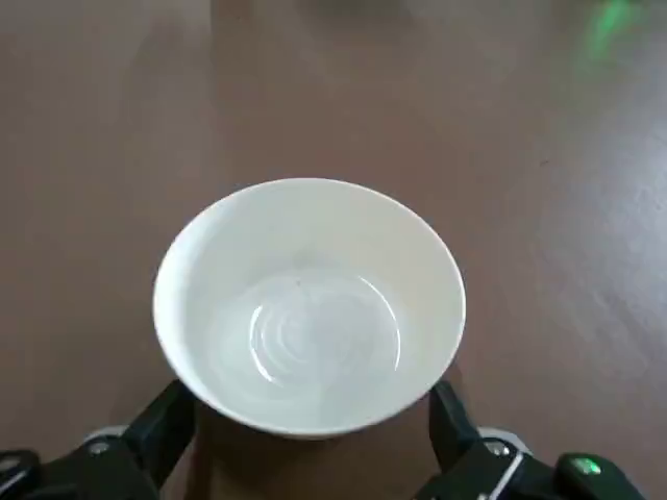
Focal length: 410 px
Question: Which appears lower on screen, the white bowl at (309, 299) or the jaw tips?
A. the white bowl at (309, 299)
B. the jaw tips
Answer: B

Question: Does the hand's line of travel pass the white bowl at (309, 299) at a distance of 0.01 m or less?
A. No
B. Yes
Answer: A

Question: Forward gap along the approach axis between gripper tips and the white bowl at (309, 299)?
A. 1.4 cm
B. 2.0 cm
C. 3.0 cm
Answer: C

